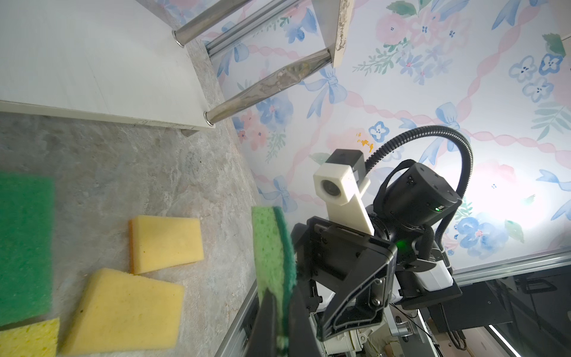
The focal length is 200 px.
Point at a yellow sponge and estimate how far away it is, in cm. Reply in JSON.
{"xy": [128, 314], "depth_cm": 22.3}
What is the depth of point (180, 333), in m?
0.293
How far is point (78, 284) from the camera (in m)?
0.208
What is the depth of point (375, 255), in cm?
18.1
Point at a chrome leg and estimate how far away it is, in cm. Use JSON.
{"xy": [290, 75], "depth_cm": 37.6}
